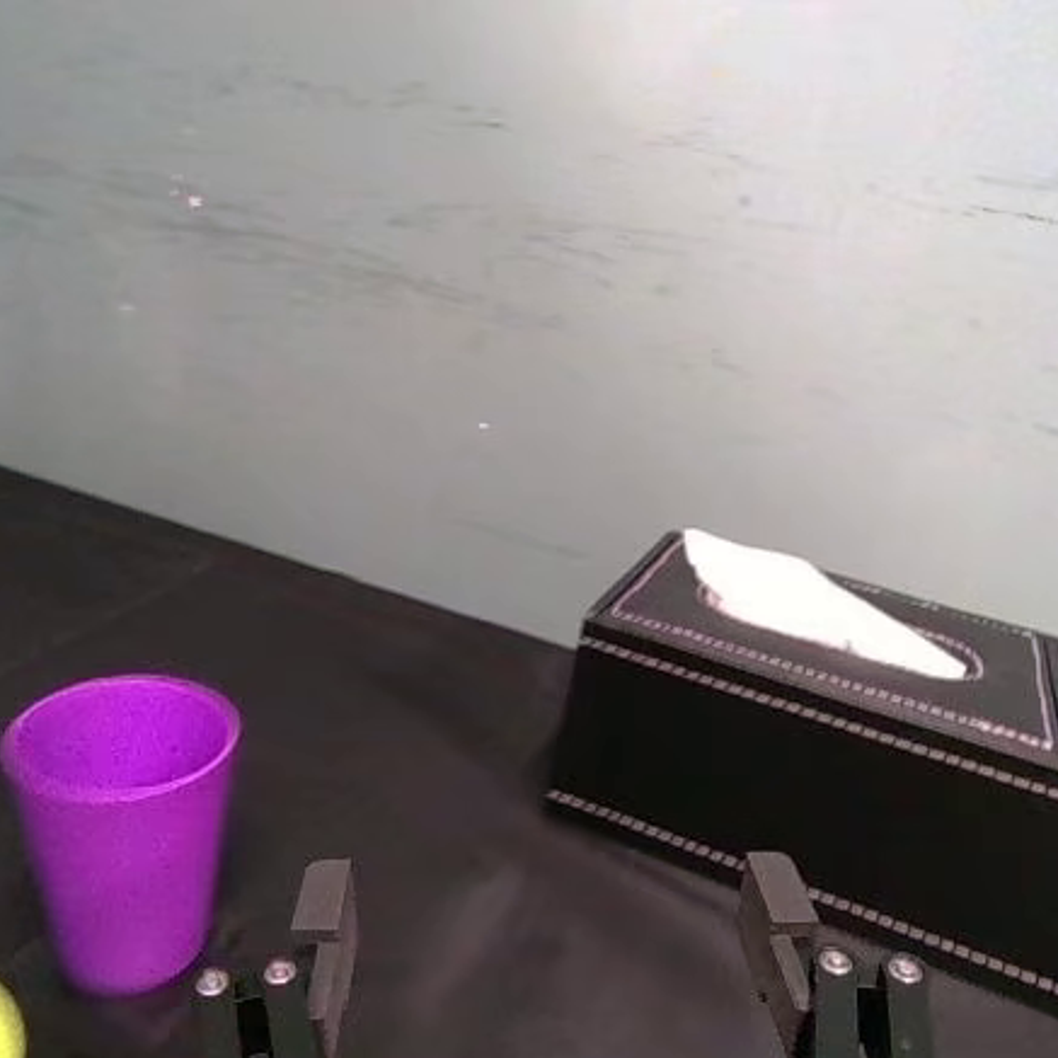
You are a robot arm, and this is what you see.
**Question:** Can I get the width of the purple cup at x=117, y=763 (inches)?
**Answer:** 2.2in

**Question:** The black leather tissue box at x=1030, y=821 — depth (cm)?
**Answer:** 31.7cm

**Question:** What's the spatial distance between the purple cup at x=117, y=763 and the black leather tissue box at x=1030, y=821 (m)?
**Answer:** 0.304m

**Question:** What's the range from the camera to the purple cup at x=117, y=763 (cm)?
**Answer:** 31.4cm

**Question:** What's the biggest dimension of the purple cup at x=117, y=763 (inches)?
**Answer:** 3.7in

